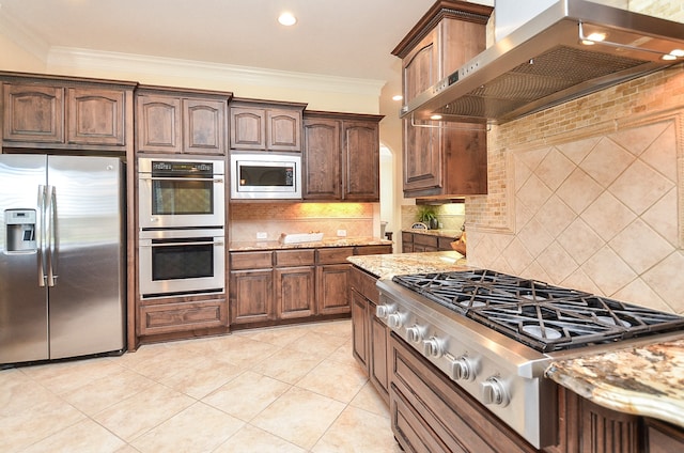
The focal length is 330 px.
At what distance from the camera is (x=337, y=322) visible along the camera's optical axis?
3875 millimetres

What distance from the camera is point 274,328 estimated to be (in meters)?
3.68

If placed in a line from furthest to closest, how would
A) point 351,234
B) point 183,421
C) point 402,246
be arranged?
point 402,246, point 351,234, point 183,421

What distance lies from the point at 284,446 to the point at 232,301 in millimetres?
1900

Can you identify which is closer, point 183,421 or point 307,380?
point 183,421

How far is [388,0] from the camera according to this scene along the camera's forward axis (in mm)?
2734

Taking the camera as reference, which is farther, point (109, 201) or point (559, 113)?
point (109, 201)

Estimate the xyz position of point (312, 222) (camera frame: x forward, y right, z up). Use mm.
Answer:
(4340, -382, 49)

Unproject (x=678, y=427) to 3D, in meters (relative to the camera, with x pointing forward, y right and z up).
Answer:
(0.63, 0.64, -0.38)

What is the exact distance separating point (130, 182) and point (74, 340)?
145 cm

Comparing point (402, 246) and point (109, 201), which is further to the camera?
point (402, 246)

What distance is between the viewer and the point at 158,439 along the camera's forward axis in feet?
6.16

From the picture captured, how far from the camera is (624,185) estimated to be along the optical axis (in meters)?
1.28

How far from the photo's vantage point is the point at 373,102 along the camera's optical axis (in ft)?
14.9

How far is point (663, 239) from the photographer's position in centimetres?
116

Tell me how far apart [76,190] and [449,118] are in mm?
3023

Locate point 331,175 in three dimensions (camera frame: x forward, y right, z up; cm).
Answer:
(402, -12, 61)

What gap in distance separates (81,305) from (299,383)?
6.66 ft

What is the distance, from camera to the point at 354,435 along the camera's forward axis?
191 cm

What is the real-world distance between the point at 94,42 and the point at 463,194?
3.80 meters

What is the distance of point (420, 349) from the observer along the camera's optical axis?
1.33 m

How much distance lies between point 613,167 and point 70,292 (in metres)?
3.80

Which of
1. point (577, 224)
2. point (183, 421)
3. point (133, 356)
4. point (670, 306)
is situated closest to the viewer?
point (670, 306)
